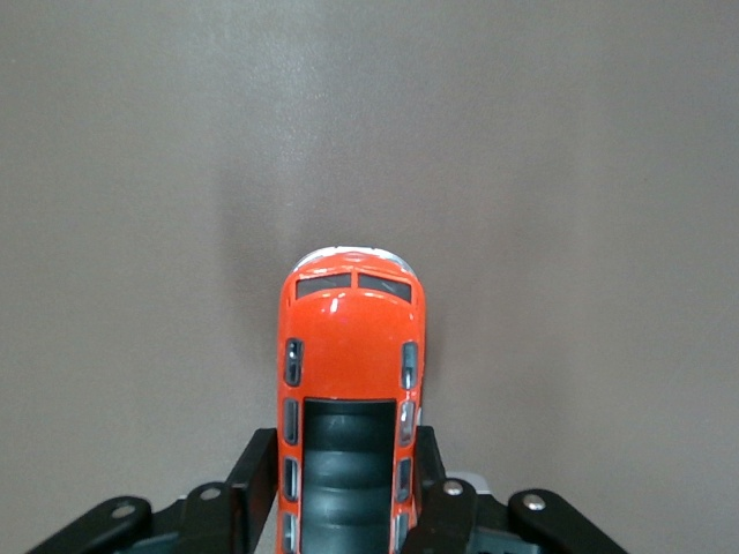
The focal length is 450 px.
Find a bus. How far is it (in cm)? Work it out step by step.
Position in the image: (352, 300)
Edges: (278, 400), (420, 401)
Size in the image = sqrt((420 - 278)**2 + (401 - 400)**2) = 142 px
Real size ~ 4.1 cm
Distance from the camera = focal length * real size / size in the image = 450 * 4.1 / 142 = 13.0 cm
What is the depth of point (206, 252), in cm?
17.1
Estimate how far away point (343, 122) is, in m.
0.169
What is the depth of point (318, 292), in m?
0.125
